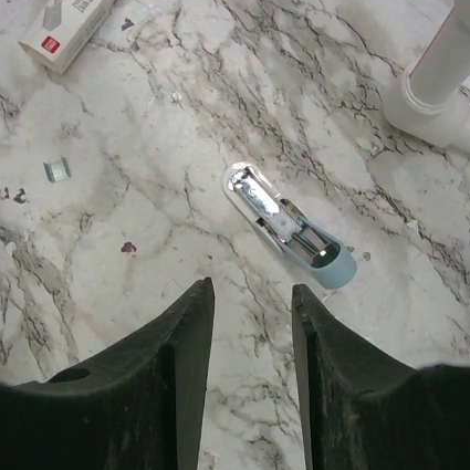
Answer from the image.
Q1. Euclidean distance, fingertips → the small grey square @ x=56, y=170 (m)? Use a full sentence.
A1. The straight-line distance between the gripper tips and the small grey square @ x=56, y=170 is 0.198 m.

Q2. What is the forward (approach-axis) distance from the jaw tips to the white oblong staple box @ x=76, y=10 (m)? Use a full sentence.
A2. The forward distance from the fingertips along the tool axis to the white oblong staple box @ x=76, y=10 is 0.206 m.

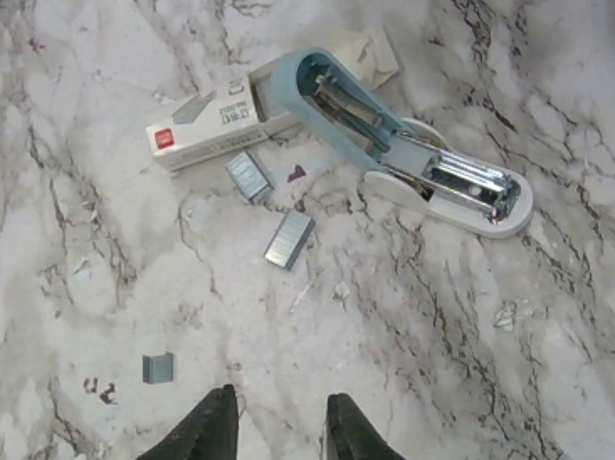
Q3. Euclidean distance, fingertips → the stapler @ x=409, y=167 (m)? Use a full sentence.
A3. The straight-line distance between the gripper tips and the stapler @ x=409, y=167 is 0.150 m.

